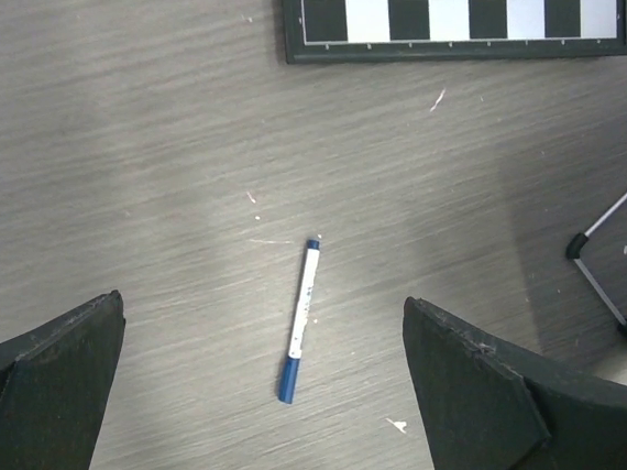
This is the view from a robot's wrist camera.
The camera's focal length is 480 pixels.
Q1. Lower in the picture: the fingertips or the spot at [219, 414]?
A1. the spot at [219, 414]

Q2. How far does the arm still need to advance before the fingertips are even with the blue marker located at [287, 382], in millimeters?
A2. 89 mm

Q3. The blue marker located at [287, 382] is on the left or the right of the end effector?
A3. right

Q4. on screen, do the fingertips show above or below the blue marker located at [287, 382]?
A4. above

